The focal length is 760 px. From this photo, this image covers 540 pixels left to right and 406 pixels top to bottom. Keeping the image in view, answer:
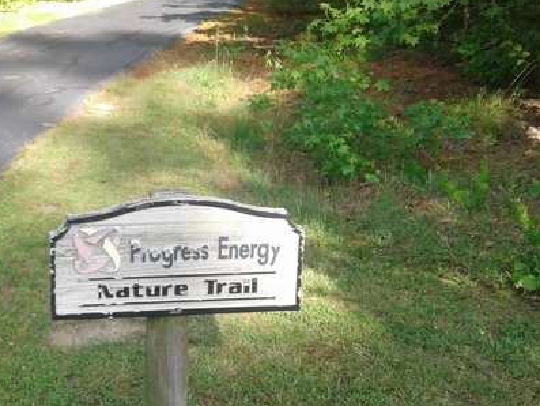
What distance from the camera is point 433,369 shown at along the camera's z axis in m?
4.16

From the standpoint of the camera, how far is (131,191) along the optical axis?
6450 millimetres

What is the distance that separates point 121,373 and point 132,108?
19.7ft

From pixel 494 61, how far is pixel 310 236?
15.3 ft

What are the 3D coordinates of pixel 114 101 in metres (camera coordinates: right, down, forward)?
(-2.01, -1.32, 9.76)

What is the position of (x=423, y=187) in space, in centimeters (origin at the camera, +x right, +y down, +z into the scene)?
(131, -13, 684)

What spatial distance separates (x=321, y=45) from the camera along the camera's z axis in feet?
32.7

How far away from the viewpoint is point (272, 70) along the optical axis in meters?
12.0

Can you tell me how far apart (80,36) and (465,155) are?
9.02 meters

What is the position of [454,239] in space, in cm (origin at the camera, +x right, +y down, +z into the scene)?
(135, 27, 589)

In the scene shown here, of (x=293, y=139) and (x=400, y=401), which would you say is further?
(x=293, y=139)

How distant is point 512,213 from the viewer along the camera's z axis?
610 cm

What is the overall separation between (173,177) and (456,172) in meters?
2.59

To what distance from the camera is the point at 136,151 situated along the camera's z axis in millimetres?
7616

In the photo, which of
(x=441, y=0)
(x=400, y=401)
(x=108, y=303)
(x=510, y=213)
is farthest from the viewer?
(x=441, y=0)

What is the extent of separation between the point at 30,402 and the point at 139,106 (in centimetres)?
638

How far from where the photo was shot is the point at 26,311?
14.4 ft

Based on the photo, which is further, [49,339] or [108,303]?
[49,339]

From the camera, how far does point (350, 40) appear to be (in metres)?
9.14

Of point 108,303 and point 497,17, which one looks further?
point 497,17

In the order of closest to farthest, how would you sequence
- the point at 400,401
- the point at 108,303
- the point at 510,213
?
the point at 108,303
the point at 400,401
the point at 510,213

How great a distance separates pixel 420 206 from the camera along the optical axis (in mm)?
6522

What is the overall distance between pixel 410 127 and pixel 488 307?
2898mm
